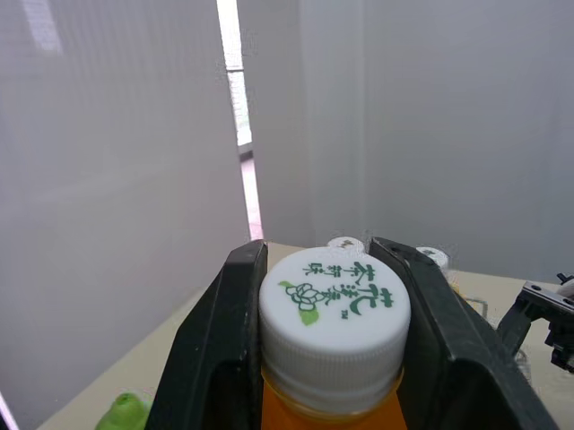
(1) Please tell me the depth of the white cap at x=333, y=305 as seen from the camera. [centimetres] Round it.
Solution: 7 centimeters
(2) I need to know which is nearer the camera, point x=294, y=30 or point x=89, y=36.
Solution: point x=89, y=36
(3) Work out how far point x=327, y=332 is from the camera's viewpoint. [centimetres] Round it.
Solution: 6 centimeters
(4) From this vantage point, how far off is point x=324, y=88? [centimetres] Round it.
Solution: 90 centimeters
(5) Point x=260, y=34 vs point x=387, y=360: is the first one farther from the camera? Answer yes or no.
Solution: yes
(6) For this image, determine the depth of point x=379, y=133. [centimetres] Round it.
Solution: 89 centimeters
